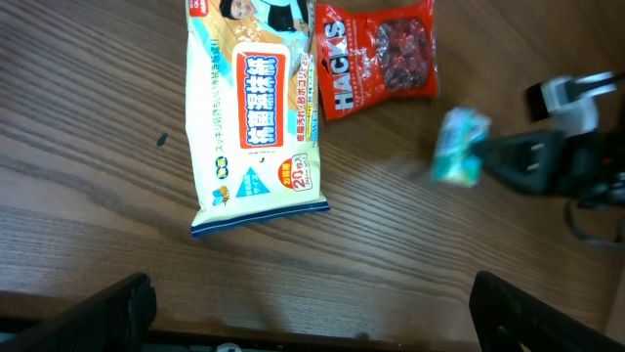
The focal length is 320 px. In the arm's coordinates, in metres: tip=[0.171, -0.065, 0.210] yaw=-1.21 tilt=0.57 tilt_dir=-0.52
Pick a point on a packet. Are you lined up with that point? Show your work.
Packet: pixel (252, 120)
Where the gripper would land: (208, 192)
Offset right in the image ≈ 0.039 m
Offset up in the image ≈ 0.062 m
Image right, in the arm's axes = (cos(yaw), sin(yaw)) = (cos(-1.21), sin(-1.21)) = (0.353, -0.936)
Image up, in the arm's axes = (-sin(yaw), cos(yaw)) = (0.936, 0.353)
Move = offset right · image right + offset up · image up = 0.039 · (0.353, -0.936) + 0.062 · (0.936, 0.353) = (0.072, -0.015) m
Target = tip + move = (0.171, -0.065) + (0.072, -0.015) = (0.243, -0.080) m
Length of the move = √(0.072² + (-0.015)²) = 0.074 m
Lined up (within 0.02 m)? 0.074 ≥ 0.02, so no
